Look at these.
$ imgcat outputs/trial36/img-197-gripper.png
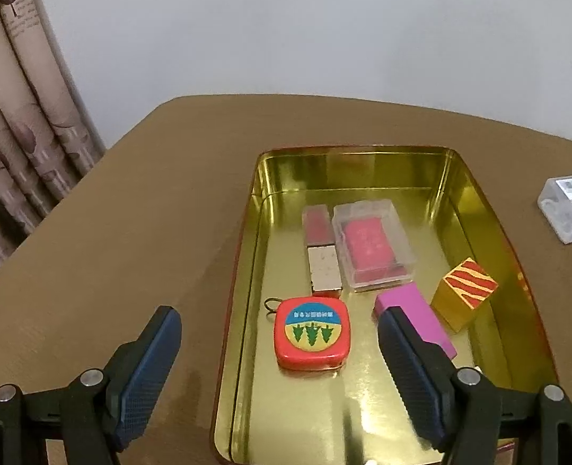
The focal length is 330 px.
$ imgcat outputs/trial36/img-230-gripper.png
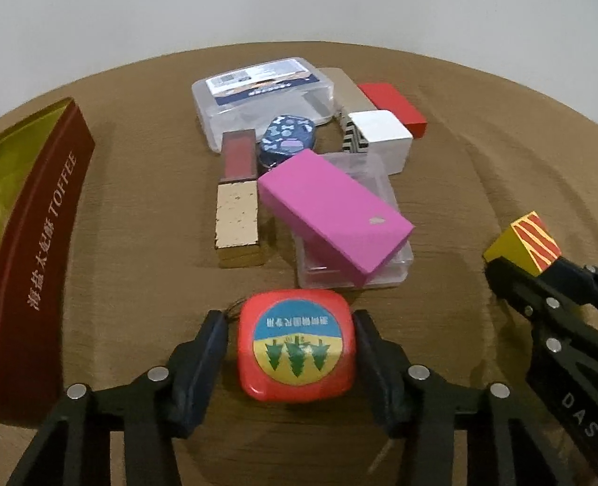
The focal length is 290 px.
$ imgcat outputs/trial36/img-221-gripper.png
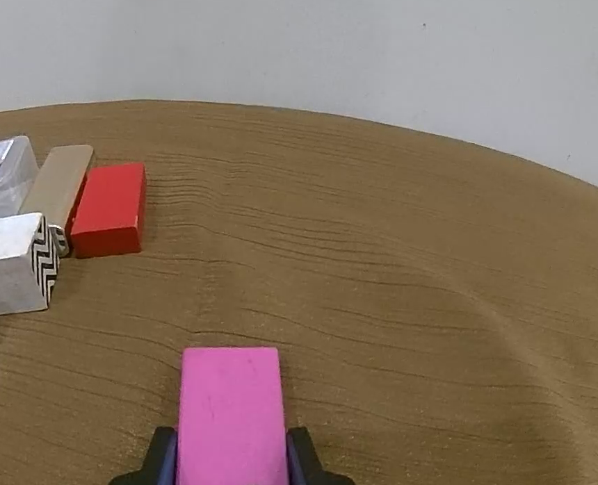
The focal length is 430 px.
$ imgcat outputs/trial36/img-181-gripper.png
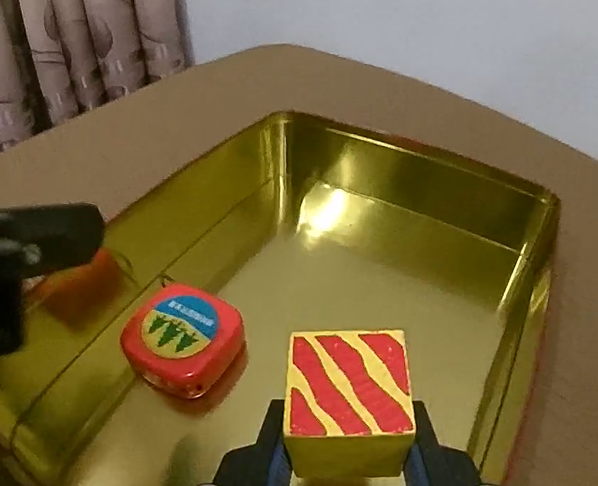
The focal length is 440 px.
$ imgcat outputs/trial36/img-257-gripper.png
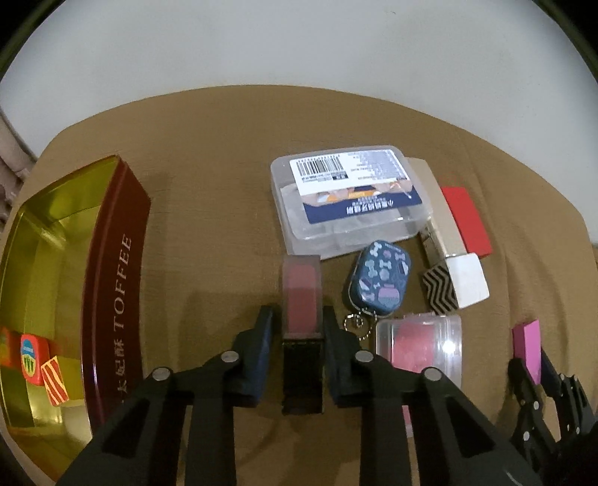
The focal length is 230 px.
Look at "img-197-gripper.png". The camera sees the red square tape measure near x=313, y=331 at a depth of 19 cm.
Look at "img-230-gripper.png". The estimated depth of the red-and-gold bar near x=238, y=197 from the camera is 13 cm.
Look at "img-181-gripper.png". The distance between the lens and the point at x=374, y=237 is 24 cm.
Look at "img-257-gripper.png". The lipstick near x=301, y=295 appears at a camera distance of 11 cm.
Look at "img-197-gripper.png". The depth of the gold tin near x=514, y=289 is 17 cm.
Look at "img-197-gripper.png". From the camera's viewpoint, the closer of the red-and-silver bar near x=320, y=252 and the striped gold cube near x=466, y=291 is the striped gold cube.
